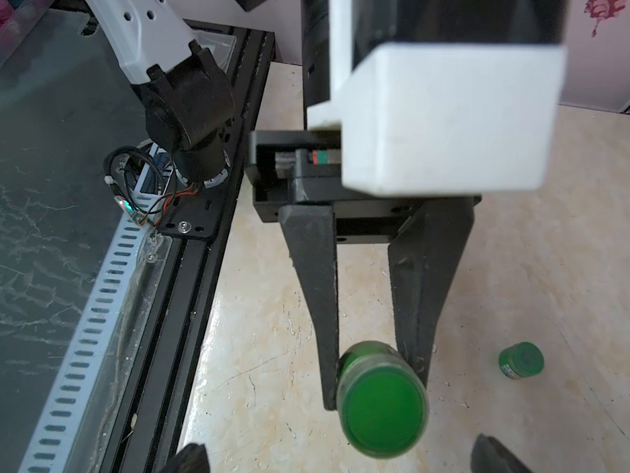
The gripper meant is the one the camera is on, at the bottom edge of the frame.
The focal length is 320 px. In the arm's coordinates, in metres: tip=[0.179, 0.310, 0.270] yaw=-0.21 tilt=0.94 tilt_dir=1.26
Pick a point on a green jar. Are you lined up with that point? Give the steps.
Green jar: at (383, 408)
Spot straight below the gripper: (304, 453)
Error right in the image ≈ 0.016 m
Error up in the image ≈ 0.014 m
Image right, in the arm's axes = (cos(yaw), sin(yaw)) = (cos(-0.21), sin(-0.21)) = (0.978, -0.208)
Image up, in the arm's axes = (-sin(yaw), cos(yaw)) = (0.208, 0.978)
Move = error right * image right + error up * image up = 0.016 * (0.978, -0.208) + 0.014 * (0.208, 0.978) = (0.019, 0.010) m
Target = tip + move = (0.179, 0.310) + (0.019, 0.010) = (0.198, 0.320) m
Length of the move = sqrt(0.019^2 + 0.010^2) = 0.021 m
Lined up (within 0.02 m)? 0.021 >= 0.02, so no
